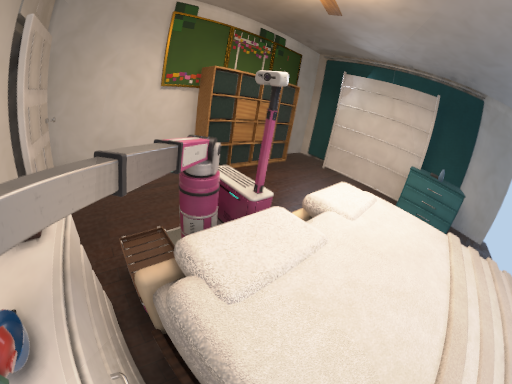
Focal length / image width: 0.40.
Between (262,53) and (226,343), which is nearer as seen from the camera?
(226,343)

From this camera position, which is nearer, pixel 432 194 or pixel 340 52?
pixel 432 194

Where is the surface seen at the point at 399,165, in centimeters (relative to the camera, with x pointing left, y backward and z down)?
(-263.5, -309.4, -48.7)

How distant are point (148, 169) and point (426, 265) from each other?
119.9 centimetres

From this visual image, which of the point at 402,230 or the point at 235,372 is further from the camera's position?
the point at 402,230

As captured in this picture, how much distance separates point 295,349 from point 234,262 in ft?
1.069

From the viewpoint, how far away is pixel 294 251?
0.711 meters

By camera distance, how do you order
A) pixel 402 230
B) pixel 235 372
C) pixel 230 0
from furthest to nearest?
pixel 230 0, pixel 402 230, pixel 235 372

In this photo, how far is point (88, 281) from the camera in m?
0.589

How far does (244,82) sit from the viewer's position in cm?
287.0

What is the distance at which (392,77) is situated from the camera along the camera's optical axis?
9.955ft

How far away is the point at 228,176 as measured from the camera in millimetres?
1281

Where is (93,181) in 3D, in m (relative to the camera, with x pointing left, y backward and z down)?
(0.273, -0.268, -0.018)

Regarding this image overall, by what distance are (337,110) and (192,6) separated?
3321mm

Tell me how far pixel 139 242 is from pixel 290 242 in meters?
1.014

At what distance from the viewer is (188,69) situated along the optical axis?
2.508 meters

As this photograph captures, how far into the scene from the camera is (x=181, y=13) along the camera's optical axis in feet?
6.383

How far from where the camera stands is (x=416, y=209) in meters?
2.670

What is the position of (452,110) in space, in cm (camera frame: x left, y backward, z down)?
(-360.0, -228.6, -149.3)

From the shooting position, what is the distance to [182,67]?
95.82 inches

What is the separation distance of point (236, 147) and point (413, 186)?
10.057 feet

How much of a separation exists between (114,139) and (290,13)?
3.160 meters

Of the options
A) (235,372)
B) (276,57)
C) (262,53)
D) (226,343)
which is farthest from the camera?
(276,57)
